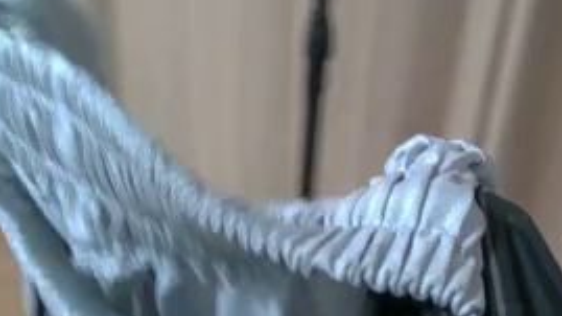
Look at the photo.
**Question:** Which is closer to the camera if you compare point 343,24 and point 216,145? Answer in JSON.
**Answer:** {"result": "point 343,24"}

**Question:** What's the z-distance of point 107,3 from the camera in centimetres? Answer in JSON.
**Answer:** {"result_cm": 139.6}

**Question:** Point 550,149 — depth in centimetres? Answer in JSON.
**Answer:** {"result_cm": 71.0}

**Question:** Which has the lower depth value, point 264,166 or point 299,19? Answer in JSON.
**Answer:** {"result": "point 299,19"}

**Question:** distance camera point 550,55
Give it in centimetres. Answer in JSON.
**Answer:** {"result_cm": 67.4}

